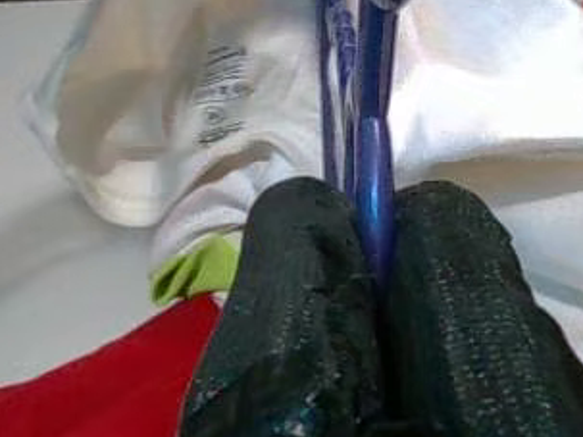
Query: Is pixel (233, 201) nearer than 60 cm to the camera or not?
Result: Yes
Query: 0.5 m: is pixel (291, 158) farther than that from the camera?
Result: No
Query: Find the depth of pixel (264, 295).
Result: ~7.0 cm
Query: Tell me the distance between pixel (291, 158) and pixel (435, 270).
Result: ~20.1 cm
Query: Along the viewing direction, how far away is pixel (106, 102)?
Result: ~33.7 cm
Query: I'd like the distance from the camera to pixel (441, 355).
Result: ~6.4 cm
